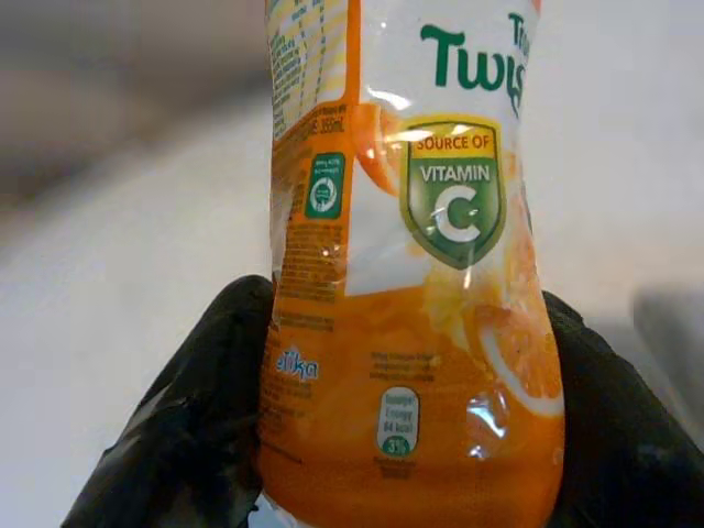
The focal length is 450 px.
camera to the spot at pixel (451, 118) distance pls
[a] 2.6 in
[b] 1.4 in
a
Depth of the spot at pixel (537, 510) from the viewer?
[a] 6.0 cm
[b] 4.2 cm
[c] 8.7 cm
a
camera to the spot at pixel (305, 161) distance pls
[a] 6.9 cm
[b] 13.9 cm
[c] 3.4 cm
a
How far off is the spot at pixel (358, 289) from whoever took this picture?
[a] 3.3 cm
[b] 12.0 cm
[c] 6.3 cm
c
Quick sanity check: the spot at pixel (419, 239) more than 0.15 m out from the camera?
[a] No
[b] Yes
a
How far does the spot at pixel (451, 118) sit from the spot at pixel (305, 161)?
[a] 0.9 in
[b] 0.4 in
a
